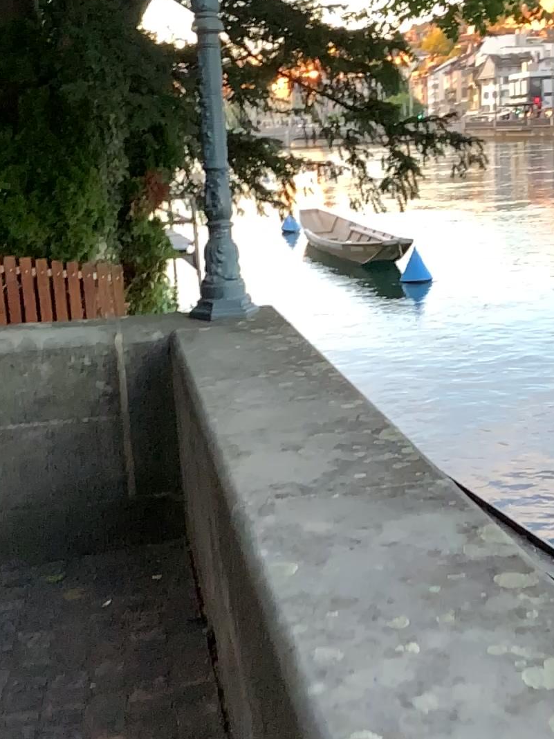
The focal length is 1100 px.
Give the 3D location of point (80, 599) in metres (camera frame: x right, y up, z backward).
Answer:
(-0.64, -0.74, -3.65)

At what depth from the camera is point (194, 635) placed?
3227 mm

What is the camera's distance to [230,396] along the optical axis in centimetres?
291

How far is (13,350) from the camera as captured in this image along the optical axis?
12.8 ft

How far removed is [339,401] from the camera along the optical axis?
2.81 m

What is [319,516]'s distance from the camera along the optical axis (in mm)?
2000

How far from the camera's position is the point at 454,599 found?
1602mm

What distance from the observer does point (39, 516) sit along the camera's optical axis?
4006 millimetres

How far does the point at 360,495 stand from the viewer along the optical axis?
6.88 ft

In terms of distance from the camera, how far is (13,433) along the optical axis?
155 inches

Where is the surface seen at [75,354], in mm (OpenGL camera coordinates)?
(-709, 51, -3939)

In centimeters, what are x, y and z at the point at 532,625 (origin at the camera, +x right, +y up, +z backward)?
(35, -35, -150)
